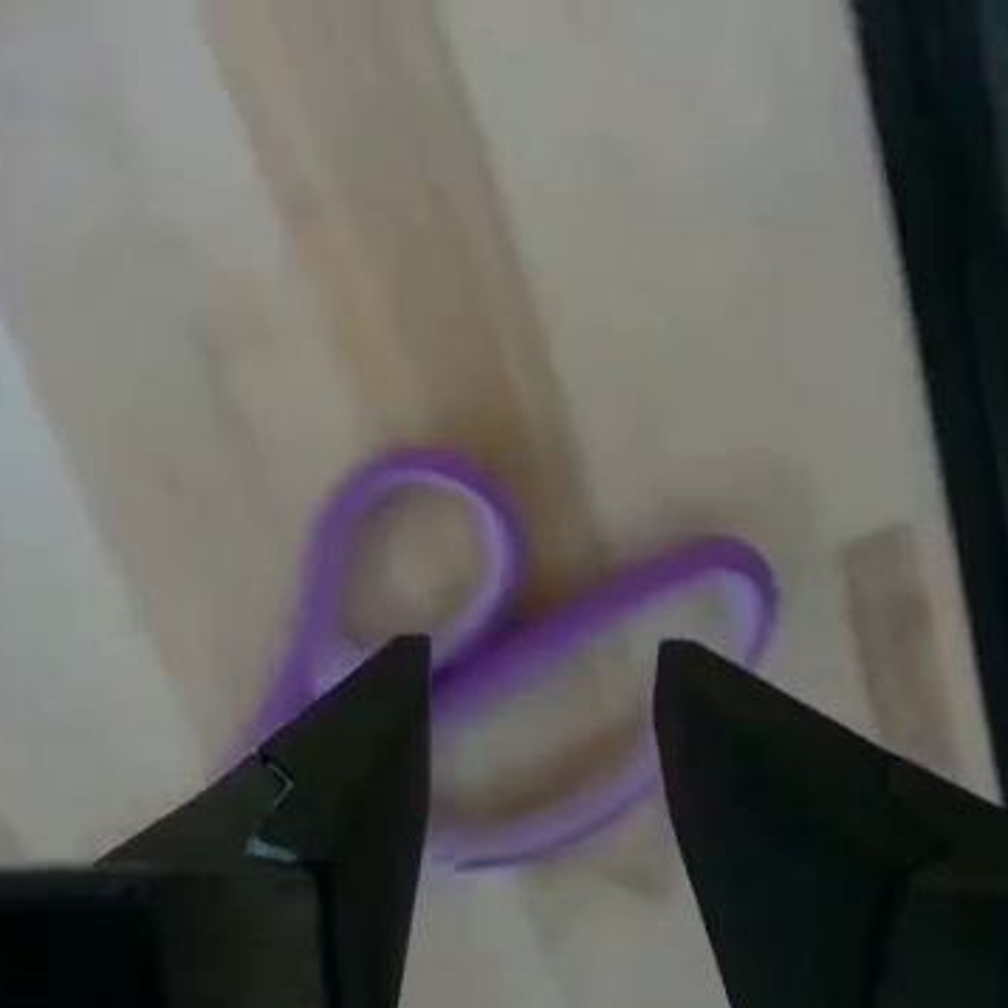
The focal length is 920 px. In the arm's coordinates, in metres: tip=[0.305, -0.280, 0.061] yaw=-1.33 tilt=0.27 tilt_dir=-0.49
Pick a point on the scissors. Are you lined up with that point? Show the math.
Scissors: pixel (489, 653)
Where the gripper would land: (455, 564)
Offset right in the image ≈ 0.005 m
Offset up in the image ≈ -0.016 m
Image right, in the arm's axes = (cos(yaw), sin(yaw)) = (cos(-1.33), sin(-1.33)) = (0.238, -0.971)
Image up, in the arm's axes = (-sin(yaw), cos(yaw)) = (0.971, 0.238)
Move = offset right × image right + offset up × image up = 0.005 × (0.238, -0.971) + (-0.016) × (0.971, 0.238) = (-0.014, -0.009) m
Goal = tip + move = (0.305, -0.280) + (-0.014, -0.009) = (0.291, -0.289) m
Distance to move = √((-0.014)² + (-0.009)²) = 0.017 m
Lined up (within 0.02 m)? 0.017 < 0.02, so yes
